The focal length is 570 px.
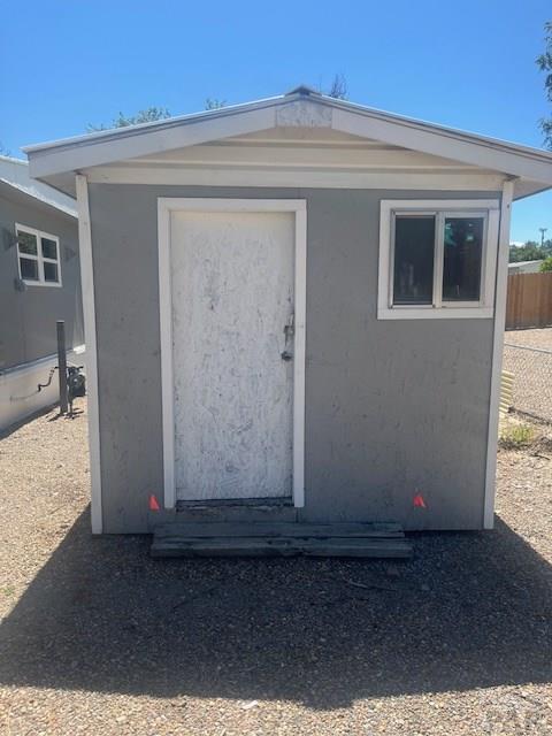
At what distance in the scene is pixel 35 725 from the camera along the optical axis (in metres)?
2.29

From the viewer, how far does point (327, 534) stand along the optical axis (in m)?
3.84

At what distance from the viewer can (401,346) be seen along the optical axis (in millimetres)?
4008

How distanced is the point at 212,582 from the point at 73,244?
875cm

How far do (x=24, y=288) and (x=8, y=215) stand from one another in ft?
3.33

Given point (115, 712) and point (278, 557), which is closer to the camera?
point (115, 712)

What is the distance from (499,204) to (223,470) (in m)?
2.69

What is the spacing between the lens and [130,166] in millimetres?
3717

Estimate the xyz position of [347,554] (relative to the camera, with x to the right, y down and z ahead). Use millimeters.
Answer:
(466, 1211, 3676)

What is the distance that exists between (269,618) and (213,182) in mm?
2702

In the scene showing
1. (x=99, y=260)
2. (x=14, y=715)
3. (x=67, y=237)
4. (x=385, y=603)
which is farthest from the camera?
(x=67, y=237)

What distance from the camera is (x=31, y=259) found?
334 inches

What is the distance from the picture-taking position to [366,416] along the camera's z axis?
4.04m

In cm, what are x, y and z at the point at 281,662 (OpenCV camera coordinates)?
(2, 139, 268)

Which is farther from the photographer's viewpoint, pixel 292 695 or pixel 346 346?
pixel 346 346

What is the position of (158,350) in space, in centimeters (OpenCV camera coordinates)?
(-81, -12, 389)

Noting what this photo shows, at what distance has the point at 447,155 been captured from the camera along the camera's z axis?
3.69m

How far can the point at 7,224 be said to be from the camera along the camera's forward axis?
7.50 m

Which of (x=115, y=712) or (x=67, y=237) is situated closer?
(x=115, y=712)

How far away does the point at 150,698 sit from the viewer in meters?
2.44

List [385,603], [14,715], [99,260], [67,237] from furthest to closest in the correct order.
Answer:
[67,237] → [99,260] → [385,603] → [14,715]

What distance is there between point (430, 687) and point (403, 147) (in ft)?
10.1

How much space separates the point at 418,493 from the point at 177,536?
5.67 feet
